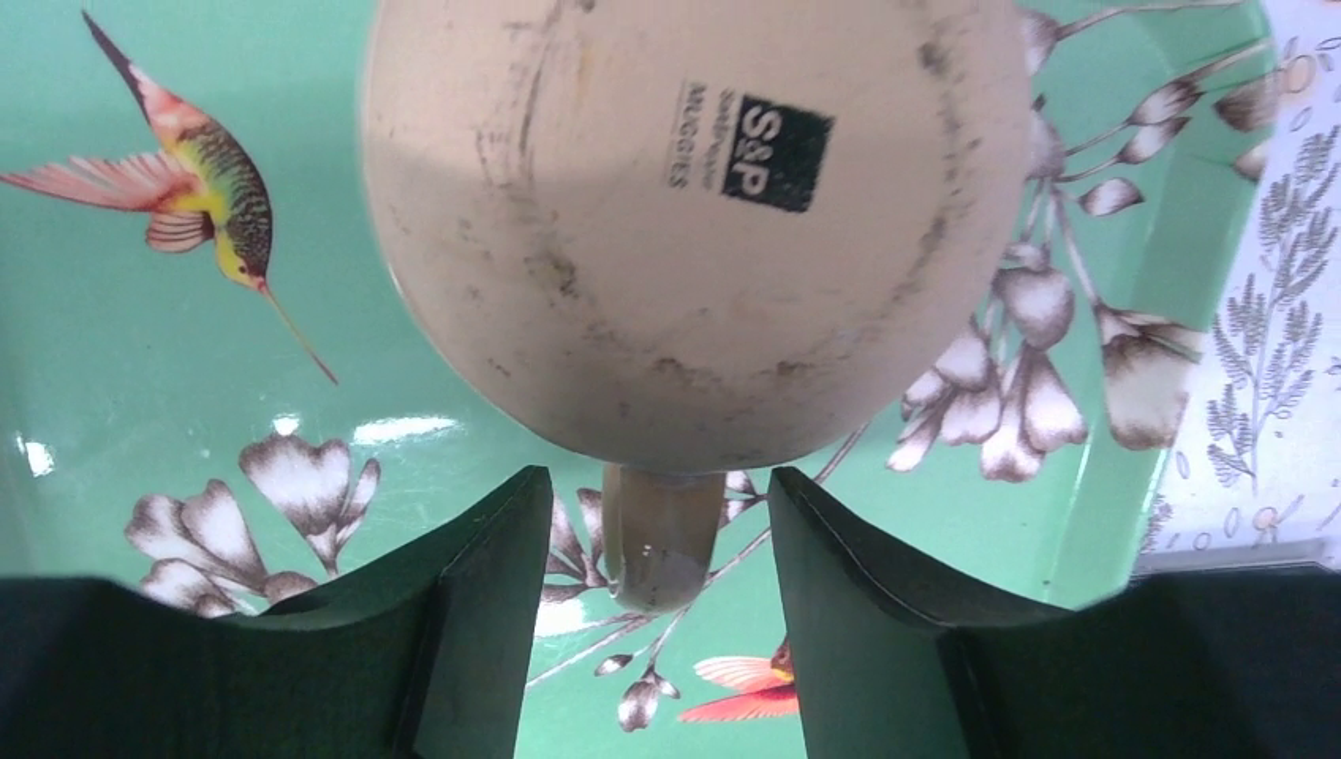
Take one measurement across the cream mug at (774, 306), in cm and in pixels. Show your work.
Physical size ~ 7.1 cm
Opposite edges: (408, 306), (973, 306)
Apparent size = 973 - 408 = 565 px
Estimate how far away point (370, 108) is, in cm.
7.7
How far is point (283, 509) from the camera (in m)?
0.172
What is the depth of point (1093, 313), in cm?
18.6
